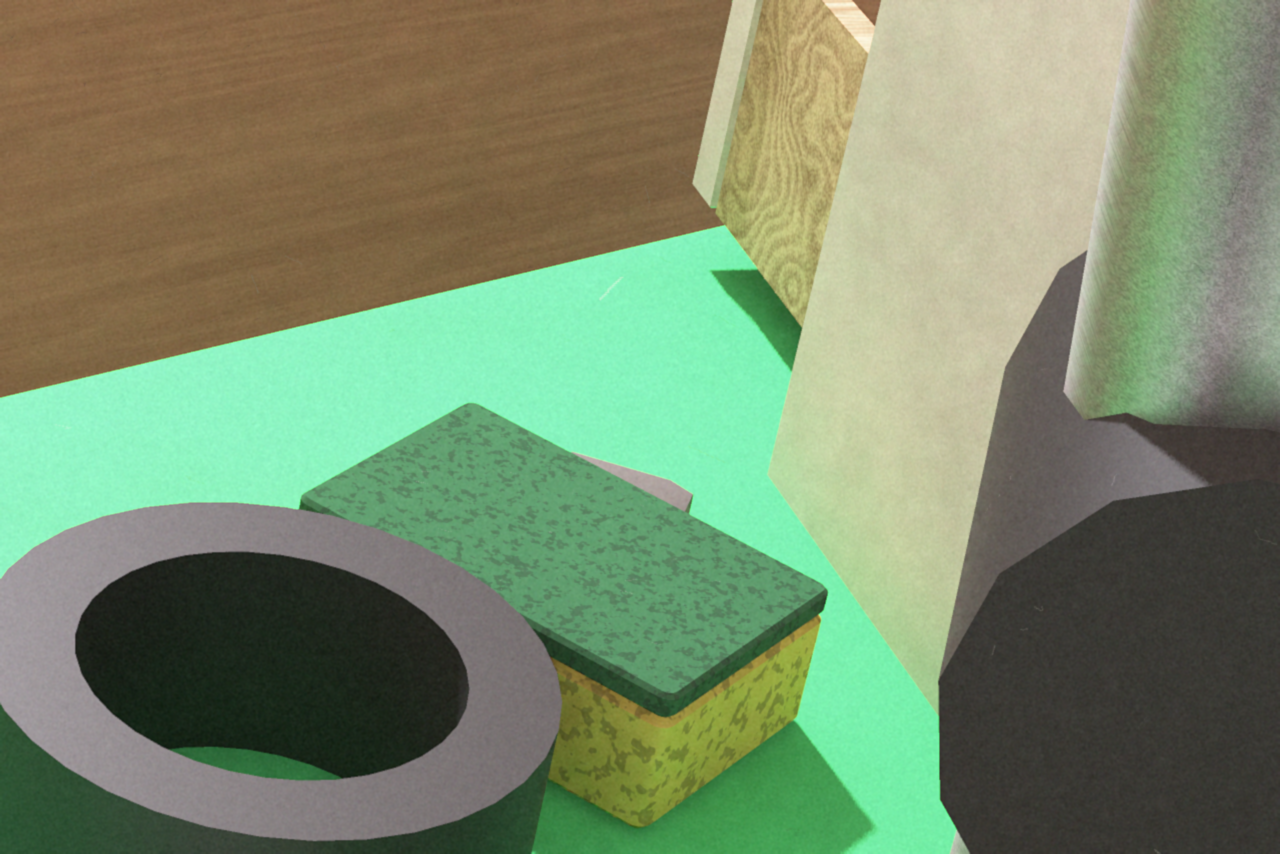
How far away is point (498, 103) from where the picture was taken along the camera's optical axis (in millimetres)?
1283

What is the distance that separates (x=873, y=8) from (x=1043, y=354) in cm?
35.7

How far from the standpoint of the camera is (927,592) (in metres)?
0.92

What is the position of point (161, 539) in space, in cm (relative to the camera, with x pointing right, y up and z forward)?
(-9.5, -2.2, 83.1)

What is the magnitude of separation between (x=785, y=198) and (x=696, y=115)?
1.044 ft

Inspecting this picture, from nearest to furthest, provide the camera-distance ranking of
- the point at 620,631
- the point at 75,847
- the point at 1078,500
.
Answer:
the point at 1078,500
the point at 75,847
the point at 620,631

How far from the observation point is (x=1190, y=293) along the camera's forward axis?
24.97 inches

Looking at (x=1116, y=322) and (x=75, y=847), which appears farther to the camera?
(x=75, y=847)

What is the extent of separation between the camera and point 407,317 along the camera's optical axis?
1025 mm

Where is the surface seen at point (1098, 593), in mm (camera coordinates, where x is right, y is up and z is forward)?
(70, -25, 636)

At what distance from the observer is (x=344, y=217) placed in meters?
1.26

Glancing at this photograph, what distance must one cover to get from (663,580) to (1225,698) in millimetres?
252

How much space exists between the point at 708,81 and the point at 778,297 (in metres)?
0.28

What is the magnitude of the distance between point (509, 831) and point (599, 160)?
0.56m

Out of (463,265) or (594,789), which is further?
(463,265)

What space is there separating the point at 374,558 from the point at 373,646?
1.8 centimetres

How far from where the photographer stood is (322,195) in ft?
4.11

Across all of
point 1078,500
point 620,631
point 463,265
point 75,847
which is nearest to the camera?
point 1078,500

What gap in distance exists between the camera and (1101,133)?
0.84 metres

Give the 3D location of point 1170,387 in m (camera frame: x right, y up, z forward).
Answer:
(0.081, 0.006, 0.642)

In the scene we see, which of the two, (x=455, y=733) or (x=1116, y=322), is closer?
(x=1116, y=322)

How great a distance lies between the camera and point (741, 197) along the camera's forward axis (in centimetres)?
105.7

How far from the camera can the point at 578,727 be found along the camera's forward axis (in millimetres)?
857
